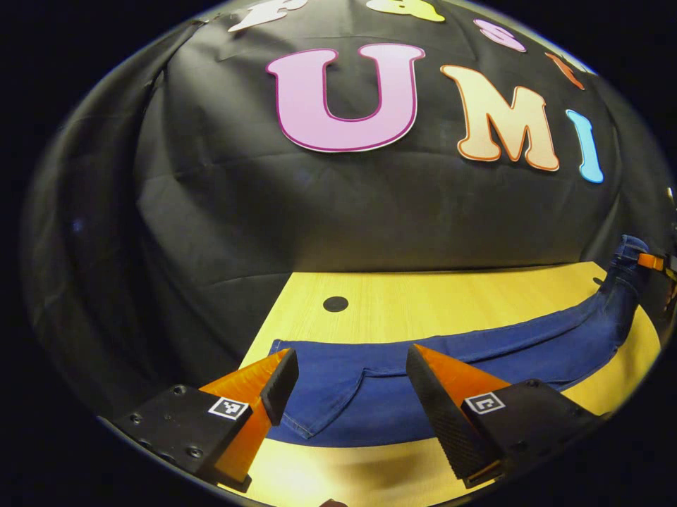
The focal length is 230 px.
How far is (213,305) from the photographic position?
623mm

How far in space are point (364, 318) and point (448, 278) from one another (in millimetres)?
253

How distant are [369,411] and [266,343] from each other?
236mm

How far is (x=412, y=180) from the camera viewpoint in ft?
1.375

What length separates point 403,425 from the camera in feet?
0.649

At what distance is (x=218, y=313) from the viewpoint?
2.104ft

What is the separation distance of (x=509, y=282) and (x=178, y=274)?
3.077ft

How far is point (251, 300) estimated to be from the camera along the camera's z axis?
0.619 meters

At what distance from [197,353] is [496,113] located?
1.162 meters

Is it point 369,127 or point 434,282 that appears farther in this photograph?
point 434,282

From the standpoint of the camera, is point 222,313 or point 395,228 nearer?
point 395,228

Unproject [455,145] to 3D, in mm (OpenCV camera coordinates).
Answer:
(234, -254, 368)

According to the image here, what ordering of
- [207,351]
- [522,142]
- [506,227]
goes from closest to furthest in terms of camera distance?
1. [522,142]
2. [506,227]
3. [207,351]

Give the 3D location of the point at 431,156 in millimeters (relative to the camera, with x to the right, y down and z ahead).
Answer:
(184, -222, 387)

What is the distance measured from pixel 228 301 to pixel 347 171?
537 mm

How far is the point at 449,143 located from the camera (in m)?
0.367

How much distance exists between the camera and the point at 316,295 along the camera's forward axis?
0.514 m

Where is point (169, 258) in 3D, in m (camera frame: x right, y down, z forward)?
(-0.502, 0.012, 0.535)

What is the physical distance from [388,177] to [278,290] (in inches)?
17.00

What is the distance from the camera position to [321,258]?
54.3cm

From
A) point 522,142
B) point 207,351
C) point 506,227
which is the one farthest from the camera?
point 207,351

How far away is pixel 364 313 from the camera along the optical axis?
446 millimetres

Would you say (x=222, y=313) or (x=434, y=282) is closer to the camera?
(x=434, y=282)
